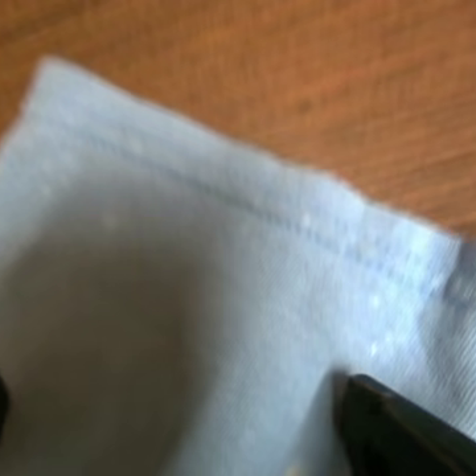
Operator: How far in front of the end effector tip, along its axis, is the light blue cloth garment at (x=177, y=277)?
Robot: 0.9 in.
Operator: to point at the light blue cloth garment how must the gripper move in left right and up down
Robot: Right by 0.1 in, up by 0.6 in.
